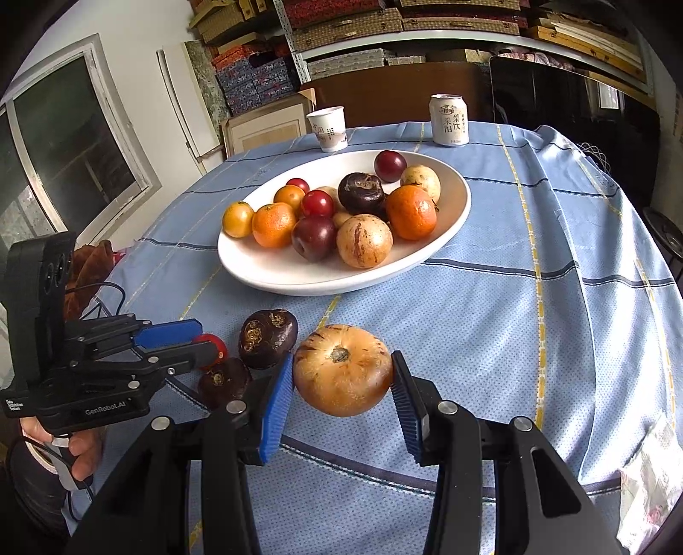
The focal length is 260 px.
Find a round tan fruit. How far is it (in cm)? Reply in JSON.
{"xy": [363, 238], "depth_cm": 18.6}
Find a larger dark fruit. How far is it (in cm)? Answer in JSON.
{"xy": [269, 334], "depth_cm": 17.0}
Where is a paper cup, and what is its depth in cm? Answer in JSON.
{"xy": [328, 122], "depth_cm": 41.3}
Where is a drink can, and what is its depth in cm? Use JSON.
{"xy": [449, 122], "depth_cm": 33.5}
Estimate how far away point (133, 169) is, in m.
0.975
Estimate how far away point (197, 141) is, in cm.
122.4
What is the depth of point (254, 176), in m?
0.468
